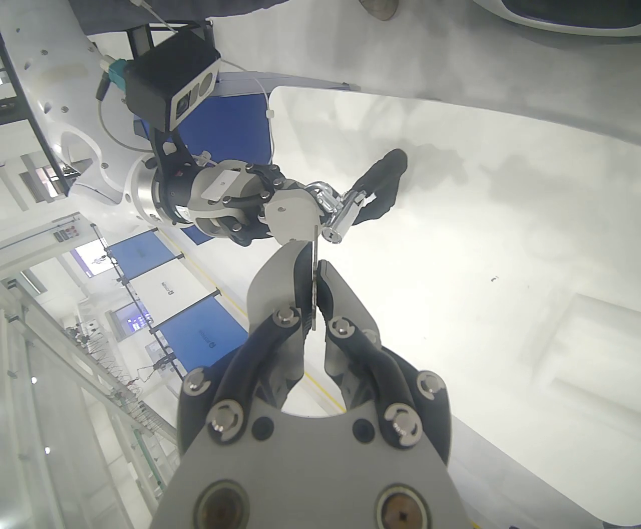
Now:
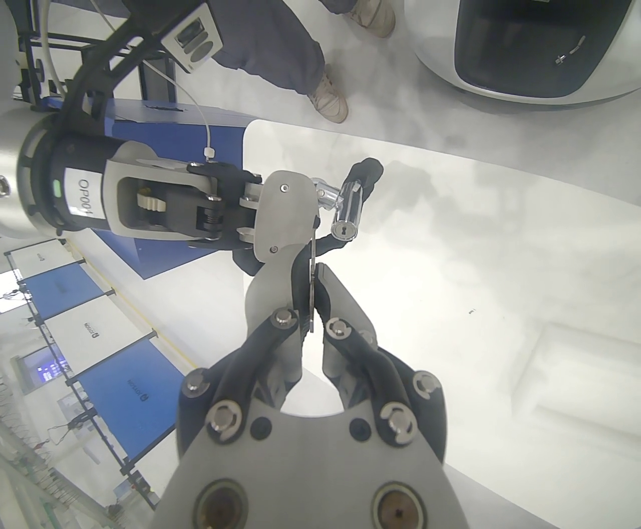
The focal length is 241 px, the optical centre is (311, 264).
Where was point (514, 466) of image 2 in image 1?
[535, 437]
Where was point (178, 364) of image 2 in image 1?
[239, 319]
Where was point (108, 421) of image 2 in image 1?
[185, 364]
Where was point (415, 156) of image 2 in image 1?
[434, 111]
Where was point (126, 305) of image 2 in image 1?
[194, 267]
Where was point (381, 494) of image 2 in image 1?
on the gripper
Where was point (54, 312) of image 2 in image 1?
[137, 273]
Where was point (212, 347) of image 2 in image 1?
hidden
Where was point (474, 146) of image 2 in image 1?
[537, 88]
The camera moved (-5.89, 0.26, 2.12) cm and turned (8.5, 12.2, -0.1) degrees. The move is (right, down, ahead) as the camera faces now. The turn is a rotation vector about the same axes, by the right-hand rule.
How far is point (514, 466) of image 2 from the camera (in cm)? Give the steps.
In image 1: (535, 437)
Lens distortion: too large to triangulate
Depth ≈ 41.5 cm
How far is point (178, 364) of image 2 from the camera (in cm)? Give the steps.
In image 1: (239, 319)
Lens distortion: small
Corrected for the turn = (239, 319) rotated by (-8.5, -12.2, 0.1) degrees = (173, 366)
Shift in x = 173 - 178 = -5 px, too small to triangulate
Depth ≈ 329.3 cm
